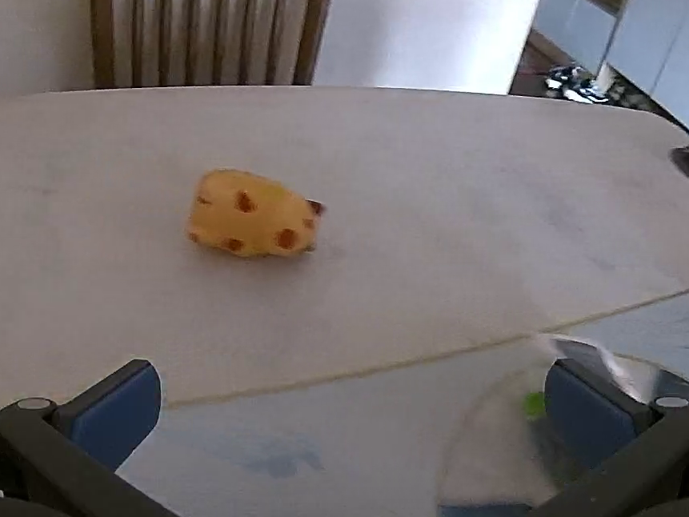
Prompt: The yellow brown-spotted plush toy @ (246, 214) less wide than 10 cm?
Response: Yes

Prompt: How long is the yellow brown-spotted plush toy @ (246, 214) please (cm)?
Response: I'd guess 7.2 cm.

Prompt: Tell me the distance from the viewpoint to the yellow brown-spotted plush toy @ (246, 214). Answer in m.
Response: I'd say 0.335 m.

